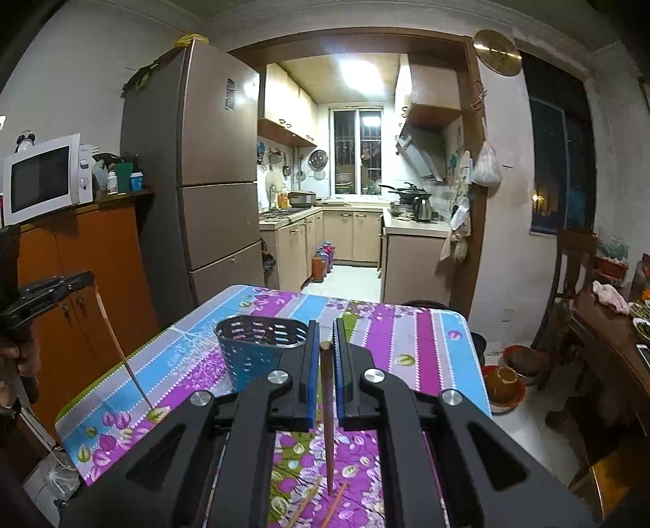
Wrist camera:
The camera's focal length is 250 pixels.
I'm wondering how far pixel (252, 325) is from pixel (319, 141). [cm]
351.6 cm
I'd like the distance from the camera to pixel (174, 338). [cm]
54.6 cm
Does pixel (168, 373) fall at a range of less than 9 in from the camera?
No
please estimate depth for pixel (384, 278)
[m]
1.808 m
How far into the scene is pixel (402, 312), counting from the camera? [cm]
68.9 cm
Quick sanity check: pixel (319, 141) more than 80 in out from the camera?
Yes
